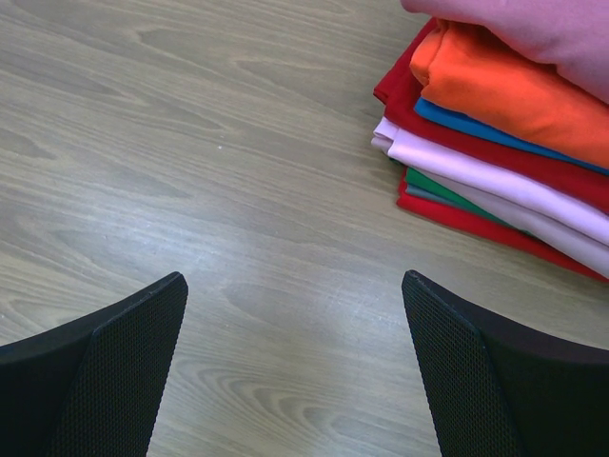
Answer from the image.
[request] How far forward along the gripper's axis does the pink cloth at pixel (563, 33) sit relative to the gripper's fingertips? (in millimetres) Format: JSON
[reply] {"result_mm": 108}
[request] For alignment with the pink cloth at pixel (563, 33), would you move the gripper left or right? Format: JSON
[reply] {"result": "right"}
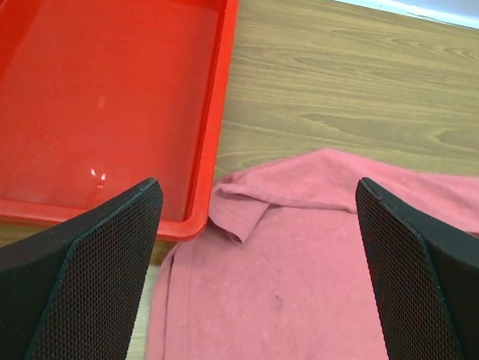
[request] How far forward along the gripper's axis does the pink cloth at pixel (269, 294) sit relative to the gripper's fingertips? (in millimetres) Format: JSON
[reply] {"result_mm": 44}
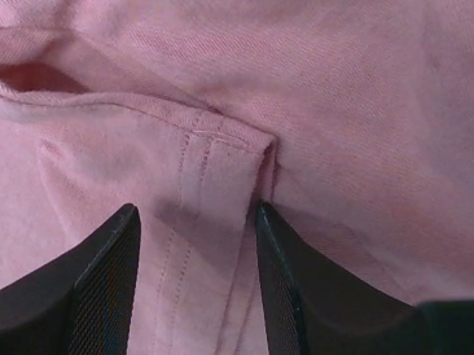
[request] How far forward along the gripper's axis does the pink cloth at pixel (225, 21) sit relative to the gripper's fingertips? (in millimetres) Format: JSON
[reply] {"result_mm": 31}
